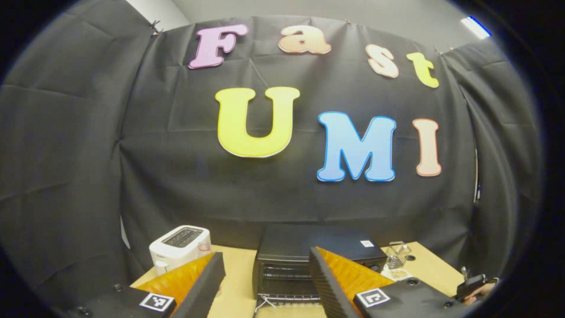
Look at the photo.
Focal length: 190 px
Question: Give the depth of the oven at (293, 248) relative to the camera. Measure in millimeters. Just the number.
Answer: 433

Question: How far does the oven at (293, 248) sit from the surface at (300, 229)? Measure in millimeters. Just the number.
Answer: 136

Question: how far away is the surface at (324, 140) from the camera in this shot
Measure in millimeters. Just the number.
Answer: 727

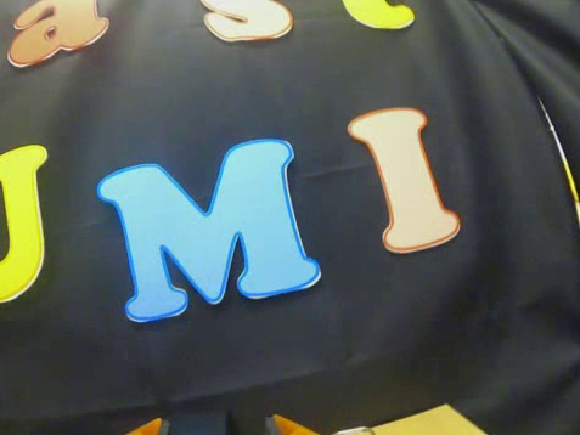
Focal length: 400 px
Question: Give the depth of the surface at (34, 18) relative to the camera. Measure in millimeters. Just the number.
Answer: 674

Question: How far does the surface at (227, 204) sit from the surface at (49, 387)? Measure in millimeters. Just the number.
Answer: 564

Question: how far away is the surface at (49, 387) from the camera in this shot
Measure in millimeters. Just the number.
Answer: 615

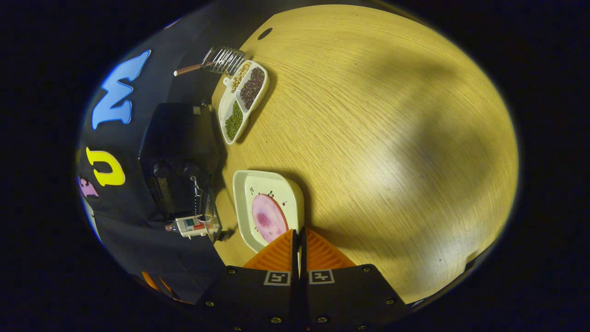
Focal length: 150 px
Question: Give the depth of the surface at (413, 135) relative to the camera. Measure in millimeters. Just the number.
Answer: 82

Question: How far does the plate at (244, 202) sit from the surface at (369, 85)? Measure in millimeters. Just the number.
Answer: 259

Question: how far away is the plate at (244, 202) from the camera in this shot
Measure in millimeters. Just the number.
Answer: 243

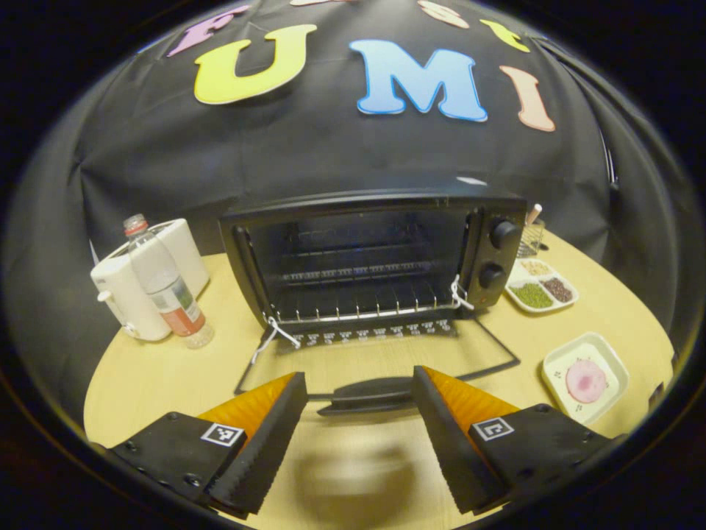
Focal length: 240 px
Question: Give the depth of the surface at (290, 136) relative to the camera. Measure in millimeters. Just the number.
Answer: 428

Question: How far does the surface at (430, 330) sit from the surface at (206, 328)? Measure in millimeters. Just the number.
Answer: 297

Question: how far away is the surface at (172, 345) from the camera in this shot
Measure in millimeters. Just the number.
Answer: 262

